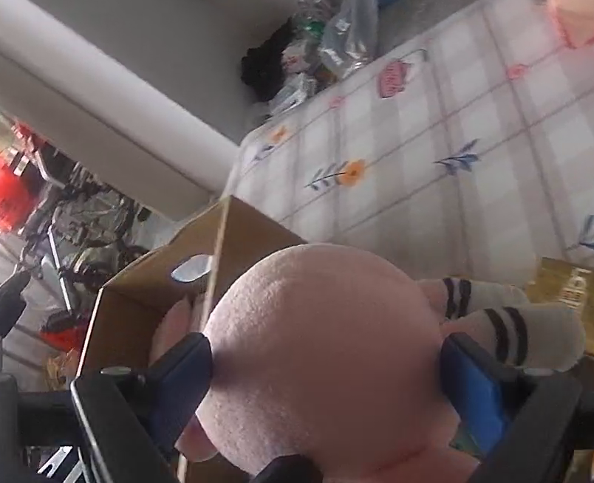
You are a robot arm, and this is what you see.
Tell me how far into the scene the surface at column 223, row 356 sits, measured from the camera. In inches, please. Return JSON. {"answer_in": 5.4}
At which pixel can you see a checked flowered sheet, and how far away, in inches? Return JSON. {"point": [499, 120], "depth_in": 18.8}
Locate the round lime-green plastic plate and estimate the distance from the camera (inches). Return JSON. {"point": null, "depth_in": null}
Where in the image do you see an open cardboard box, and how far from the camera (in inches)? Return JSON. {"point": [165, 289], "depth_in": 27.4}
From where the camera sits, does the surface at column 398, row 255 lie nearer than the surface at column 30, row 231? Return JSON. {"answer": true}
